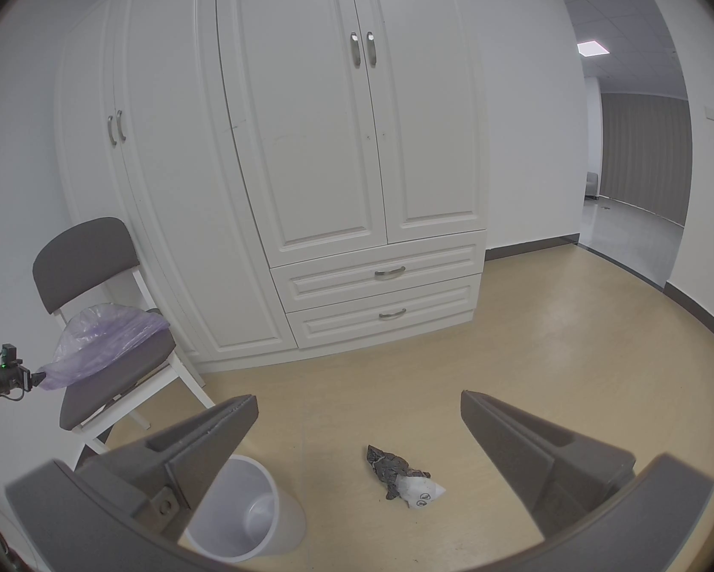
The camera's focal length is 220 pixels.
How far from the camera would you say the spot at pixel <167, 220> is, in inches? 21.8 in
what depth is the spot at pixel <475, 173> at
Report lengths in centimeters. 64.7 cm
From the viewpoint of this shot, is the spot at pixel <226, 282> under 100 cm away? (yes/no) Yes
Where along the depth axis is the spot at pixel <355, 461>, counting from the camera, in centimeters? 53.3 cm
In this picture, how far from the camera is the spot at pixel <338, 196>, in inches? 24.7 in
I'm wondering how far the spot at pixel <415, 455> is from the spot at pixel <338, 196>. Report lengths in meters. 0.782 m
